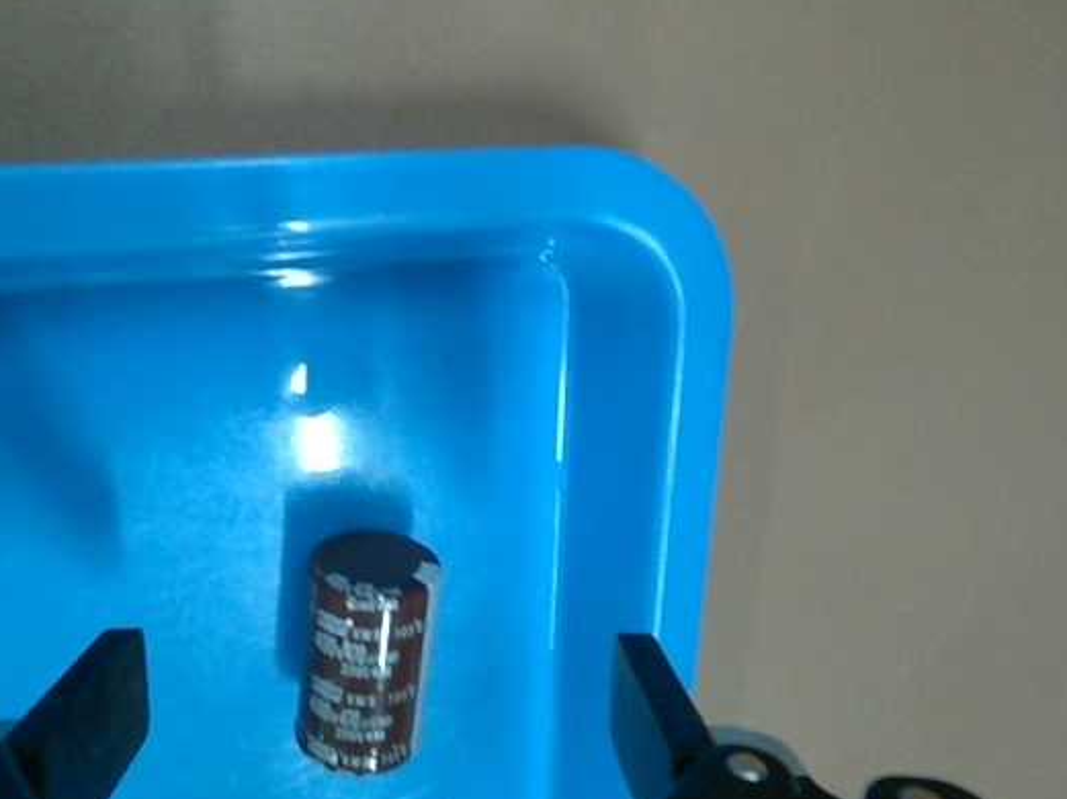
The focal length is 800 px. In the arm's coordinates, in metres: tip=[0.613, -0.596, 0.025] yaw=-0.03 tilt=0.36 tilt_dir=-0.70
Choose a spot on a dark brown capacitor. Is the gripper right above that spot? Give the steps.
Dark brown capacitor: pixel (365, 648)
Going straight down, the gripper lands at: (375, 672)
Error right in the image ≈ -0.001 m
Error up in the image ≈ 0.006 m
Image right, in the arm's axes = (cos(yaw), sin(yaw)) = (cos(-0.03), sin(-0.03)) = (1.000, -0.030)
Image up, in the arm's axes = (-sin(yaw), cos(yaw)) = (0.030, 1.000)
Move = error right * image right + error up * image up = -0.001 * (1.000, -0.030) + 0.006 * (0.030, 1.000) = (-0.001, 0.006) m
Target = tip + move = (0.613, -0.596) + (-0.001, 0.006) = (0.612, -0.590) m
Distance to move = sqrt((-0.001)^2 + 0.006^2) = 0.006 m
Lined up (within 0.02 m)? 0.006 < 0.02, so yes
